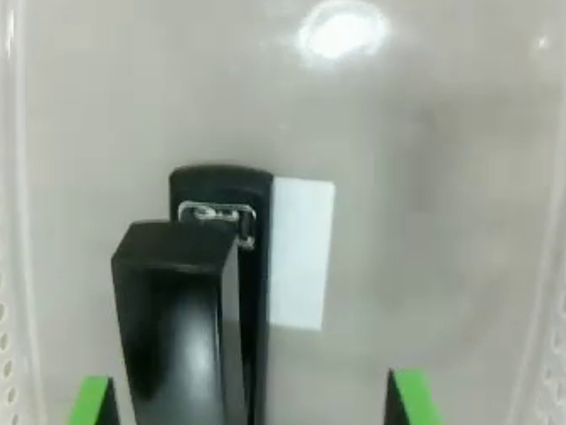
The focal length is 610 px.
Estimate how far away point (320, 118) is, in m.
0.183
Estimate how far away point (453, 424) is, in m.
0.201
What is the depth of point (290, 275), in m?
0.198
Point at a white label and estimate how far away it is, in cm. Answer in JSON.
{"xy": [300, 199], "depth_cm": 19.1}
